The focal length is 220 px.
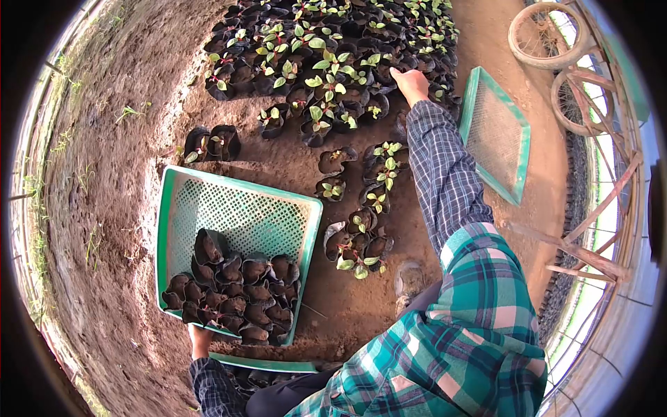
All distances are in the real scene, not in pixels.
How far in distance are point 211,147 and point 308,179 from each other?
10.00 inches

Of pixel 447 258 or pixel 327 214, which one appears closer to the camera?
pixel 447 258

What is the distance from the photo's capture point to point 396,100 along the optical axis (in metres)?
0.558

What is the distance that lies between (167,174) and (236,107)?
251mm

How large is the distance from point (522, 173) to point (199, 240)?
4.050 ft

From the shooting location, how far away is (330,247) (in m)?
0.526

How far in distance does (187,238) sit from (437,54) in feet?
3.264

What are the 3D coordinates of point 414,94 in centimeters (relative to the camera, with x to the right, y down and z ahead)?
(16.9, -26.2, 39.6)

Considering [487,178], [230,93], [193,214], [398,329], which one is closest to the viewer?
[398,329]

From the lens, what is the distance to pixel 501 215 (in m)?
0.767

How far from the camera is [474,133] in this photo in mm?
627

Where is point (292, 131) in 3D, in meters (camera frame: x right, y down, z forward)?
(-0.116, -0.212, 0.514)

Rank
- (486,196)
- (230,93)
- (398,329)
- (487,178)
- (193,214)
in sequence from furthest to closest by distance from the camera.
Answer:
1. (486,196)
2. (487,178)
3. (193,214)
4. (230,93)
5. (398,329)

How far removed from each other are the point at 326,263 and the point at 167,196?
477 millimetres

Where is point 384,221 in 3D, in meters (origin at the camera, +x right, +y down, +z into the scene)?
(0.131, 0.021, 0.588)

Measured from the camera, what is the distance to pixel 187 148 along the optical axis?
39.7 centimetres

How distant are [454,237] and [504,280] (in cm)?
8.5

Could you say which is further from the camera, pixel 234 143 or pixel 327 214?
pixel 327 214

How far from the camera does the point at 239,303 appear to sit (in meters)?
0.482

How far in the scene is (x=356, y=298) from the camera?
599 mm

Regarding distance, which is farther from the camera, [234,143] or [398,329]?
[234,143]

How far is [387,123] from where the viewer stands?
571 millimetres

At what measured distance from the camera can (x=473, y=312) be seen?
5.72 inches
